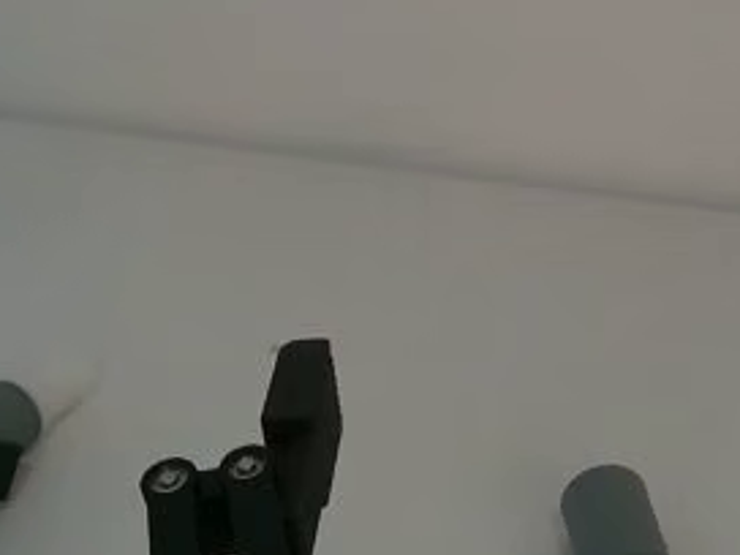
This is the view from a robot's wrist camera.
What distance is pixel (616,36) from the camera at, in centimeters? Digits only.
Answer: 50.3
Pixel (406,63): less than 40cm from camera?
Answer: Nope.
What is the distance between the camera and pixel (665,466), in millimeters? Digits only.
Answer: 383
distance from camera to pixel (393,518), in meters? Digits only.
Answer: 0.373
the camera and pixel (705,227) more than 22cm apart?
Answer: Yep.
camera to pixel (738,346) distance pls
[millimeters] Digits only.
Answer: 431
